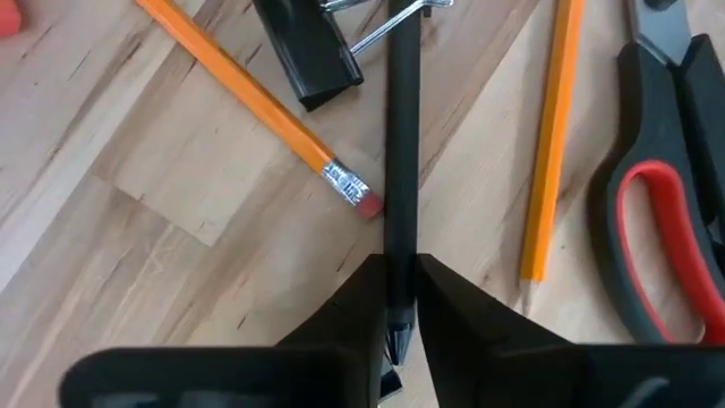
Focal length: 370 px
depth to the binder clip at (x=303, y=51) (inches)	4.1
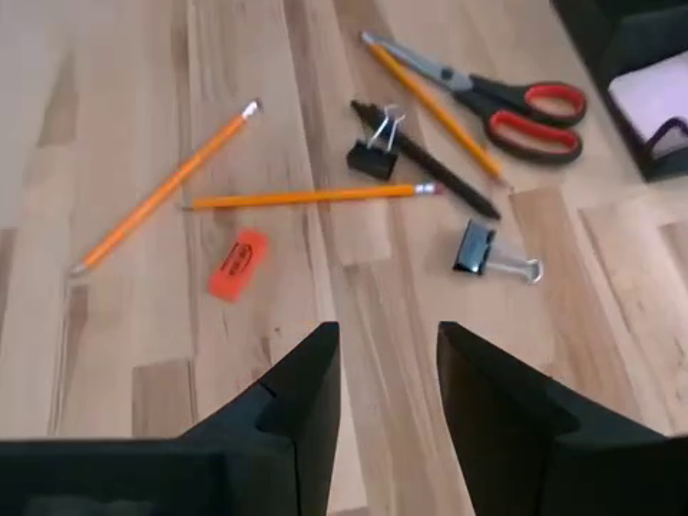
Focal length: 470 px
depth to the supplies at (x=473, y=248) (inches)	11.7
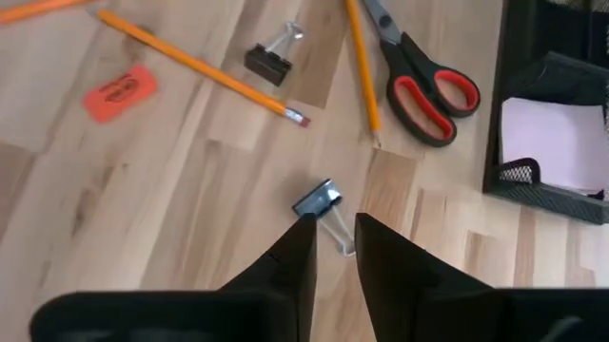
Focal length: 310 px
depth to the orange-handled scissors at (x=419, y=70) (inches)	9.9
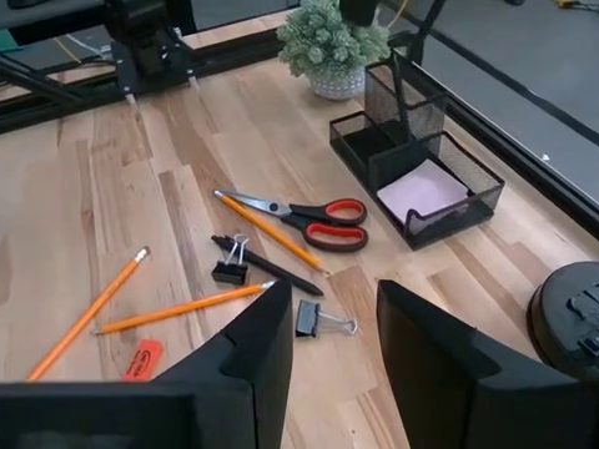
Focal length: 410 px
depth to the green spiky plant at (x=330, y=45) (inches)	20.8
